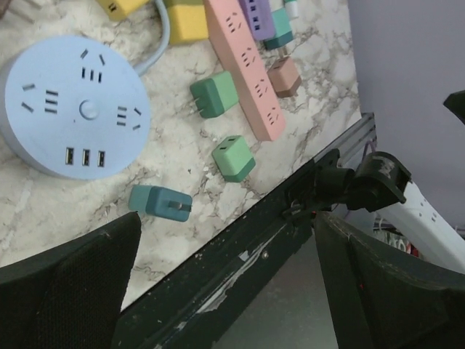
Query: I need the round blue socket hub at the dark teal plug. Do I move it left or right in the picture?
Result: right
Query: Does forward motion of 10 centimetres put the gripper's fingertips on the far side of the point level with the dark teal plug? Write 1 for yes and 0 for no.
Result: 1
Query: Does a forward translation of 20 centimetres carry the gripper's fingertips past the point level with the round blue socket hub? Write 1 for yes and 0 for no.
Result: 1
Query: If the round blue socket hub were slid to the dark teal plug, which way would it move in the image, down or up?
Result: down
